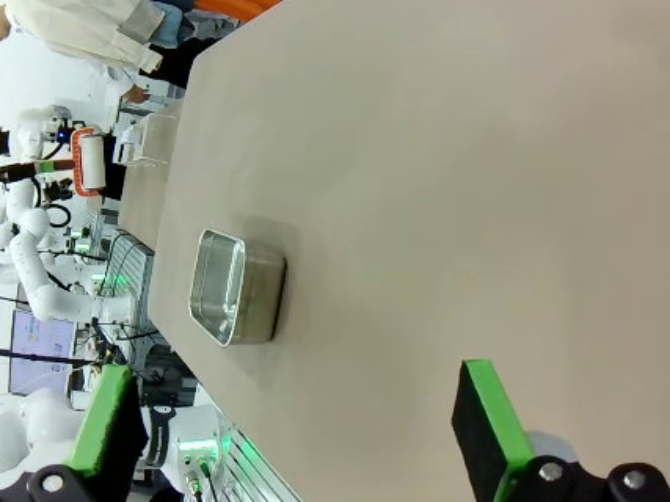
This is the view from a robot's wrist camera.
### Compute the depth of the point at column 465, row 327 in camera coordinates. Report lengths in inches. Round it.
16

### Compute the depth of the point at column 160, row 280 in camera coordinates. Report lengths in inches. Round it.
45

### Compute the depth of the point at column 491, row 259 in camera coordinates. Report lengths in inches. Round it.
15

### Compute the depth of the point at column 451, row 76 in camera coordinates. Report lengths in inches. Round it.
18

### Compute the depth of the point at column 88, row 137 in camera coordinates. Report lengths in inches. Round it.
40

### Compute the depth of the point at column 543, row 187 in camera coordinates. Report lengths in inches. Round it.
14

